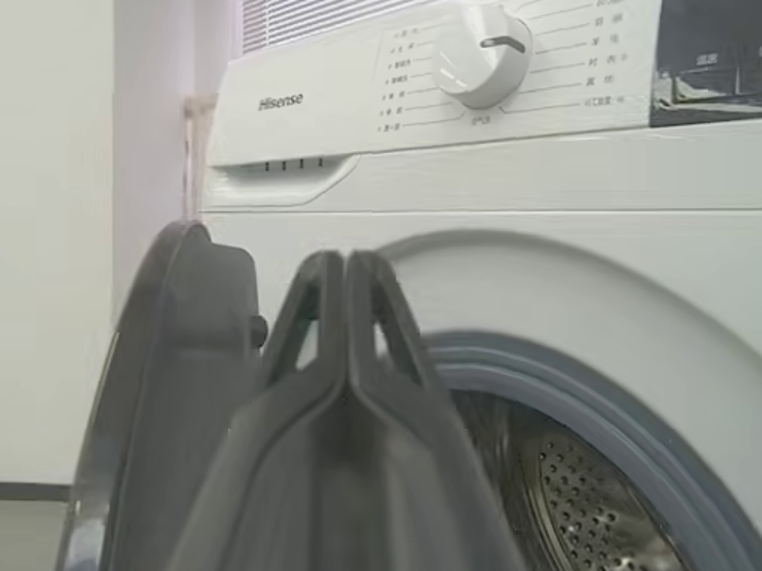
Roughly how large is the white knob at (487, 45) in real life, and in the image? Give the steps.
Real size: about 5.9 cm
Edges: (454, 96), (508, 15)
Size in the image = sqrt((508 - 454)^2 + (96 - 15)^2) = 97 px
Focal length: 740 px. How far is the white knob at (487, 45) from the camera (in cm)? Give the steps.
Distance from the camera = focal length * real size / size in the image = 740 * 5.9 / 97 = 45.0 cm
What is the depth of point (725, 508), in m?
0.320
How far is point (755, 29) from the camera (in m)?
0.332
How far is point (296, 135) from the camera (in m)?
0.595
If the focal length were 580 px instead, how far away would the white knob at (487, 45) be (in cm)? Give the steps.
Distance from the camera = focal length * real size / size in the image = 580 * 5.9 / 97 = 35.3 cm
